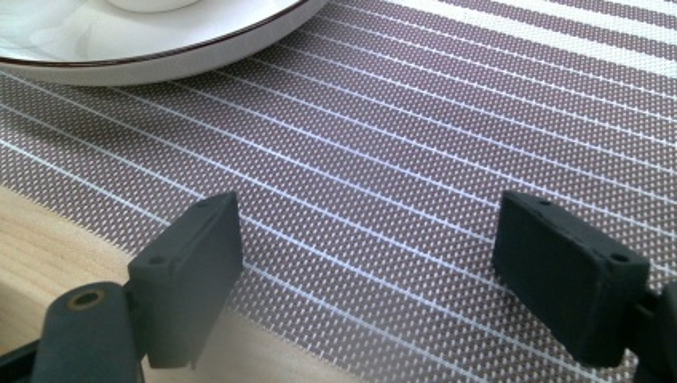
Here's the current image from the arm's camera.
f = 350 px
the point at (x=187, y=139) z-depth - 5.0 inches
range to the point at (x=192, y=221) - 2.8 inches
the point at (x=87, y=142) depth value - 5.0 inches
